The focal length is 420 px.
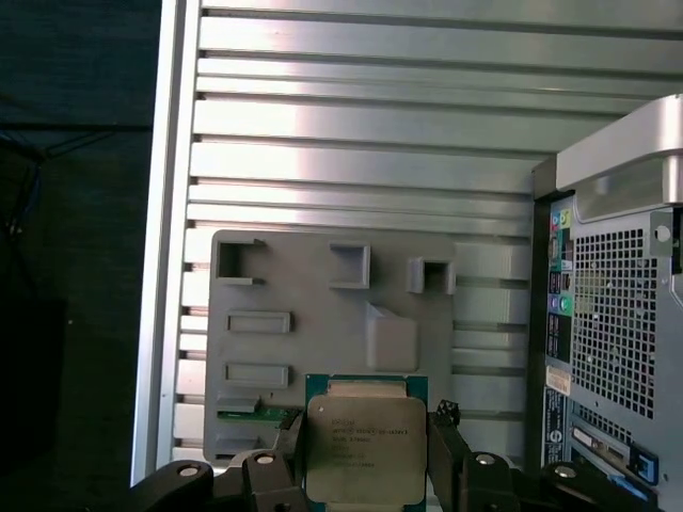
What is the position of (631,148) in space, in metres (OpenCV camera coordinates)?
(0.168, -0.065, 0.241)

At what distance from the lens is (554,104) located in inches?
15.14

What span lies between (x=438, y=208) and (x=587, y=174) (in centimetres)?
12.8

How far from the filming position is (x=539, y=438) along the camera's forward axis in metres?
0.362

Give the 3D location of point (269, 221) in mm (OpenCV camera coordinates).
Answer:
(-65, -37, 387)

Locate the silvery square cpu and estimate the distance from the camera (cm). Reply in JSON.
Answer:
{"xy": [362, 447], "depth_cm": 15.1}

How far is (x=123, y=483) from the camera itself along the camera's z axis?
1.201 meters

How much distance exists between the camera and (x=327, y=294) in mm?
377

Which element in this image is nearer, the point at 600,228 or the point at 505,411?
the point at 600,228

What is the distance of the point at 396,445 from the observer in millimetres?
151

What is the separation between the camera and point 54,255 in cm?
123.4

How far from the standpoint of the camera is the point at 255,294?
1.236 ft

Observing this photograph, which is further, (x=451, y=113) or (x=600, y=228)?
(x=451, y=113)

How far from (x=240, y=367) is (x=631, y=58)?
452 mm

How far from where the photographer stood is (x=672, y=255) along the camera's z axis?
228 millimetres

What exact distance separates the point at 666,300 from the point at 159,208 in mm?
384

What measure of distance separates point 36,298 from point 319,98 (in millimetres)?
1233

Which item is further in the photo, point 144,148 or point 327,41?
point 144,148
